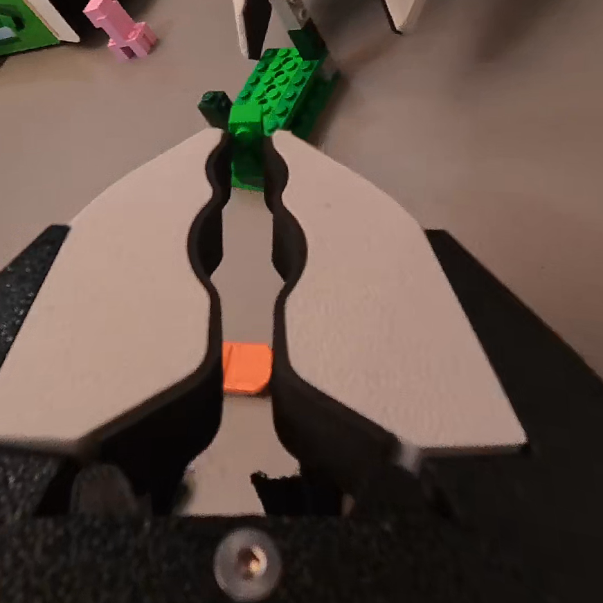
At what distance from the camera does the build at (277, 86) appear, in mm?
216mm
Is the small green brick at (247, 161) less than 50mm away from where the picture was taken?
no
The point at (77, 331) or the pink Lego animal at (122, 25): which one is farther away from the camera?
the pink Lego animal at (122, 25)
Report the depth value at the point at (518, 76). In mm, please.
192mm
Distance of the point at (120, 441) from the lens, in mm?
68mm
